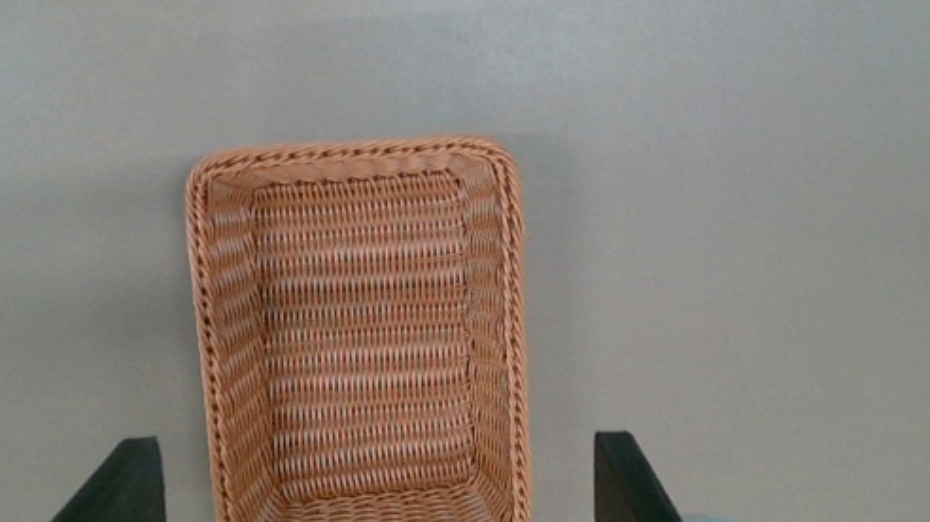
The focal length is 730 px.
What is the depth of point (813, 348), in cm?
62.4
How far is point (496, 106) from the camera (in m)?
0.590
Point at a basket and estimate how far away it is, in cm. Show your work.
Location: (358, 263)
Edges: (203, 367), (521, 348)
Size in the image = sqrt((521 - 203)**2 + (367 - 348)**2) = 319 px
Real size ~ 24.3 cm
Depth = focal length * real size / size in the image = 730 * 24.3 / 319 = 55.6 cm
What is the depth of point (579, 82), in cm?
59.0
